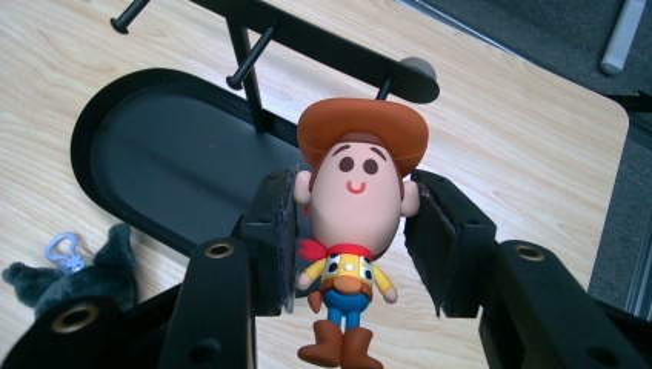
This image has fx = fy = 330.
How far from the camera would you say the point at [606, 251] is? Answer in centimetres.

99.6 centimetres

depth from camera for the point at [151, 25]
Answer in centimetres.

37.4 centimetres

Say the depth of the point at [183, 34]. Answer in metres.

0.374 metres

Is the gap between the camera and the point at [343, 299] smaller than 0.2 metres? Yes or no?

yes

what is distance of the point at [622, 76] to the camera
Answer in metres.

1.161 metres

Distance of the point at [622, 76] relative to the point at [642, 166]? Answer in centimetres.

33.8 centimetres

